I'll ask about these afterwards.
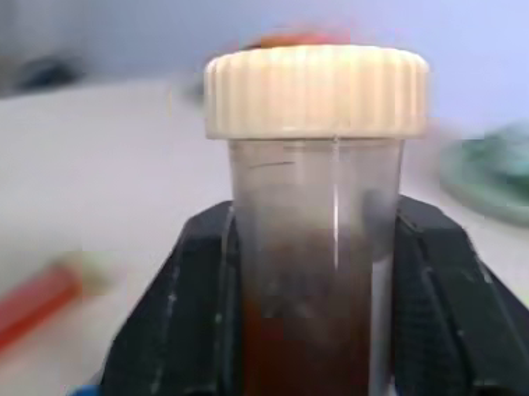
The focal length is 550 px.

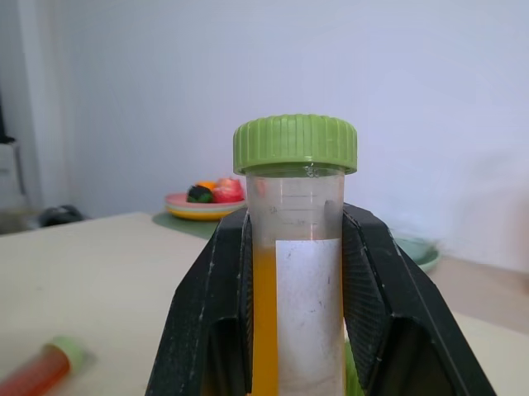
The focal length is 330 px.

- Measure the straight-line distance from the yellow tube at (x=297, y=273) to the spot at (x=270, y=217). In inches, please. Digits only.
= 0.6
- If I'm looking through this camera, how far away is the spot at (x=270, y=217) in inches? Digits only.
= 3.3
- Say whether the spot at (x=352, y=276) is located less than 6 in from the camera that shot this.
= Yep
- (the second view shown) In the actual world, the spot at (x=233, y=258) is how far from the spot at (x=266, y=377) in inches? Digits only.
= 1.5
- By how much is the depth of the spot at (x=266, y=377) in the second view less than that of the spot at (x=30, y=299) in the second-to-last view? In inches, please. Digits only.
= 9.7
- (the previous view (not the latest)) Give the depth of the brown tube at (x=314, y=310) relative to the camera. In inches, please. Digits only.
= 3.1
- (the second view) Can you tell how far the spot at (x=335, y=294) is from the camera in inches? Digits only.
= 3.3
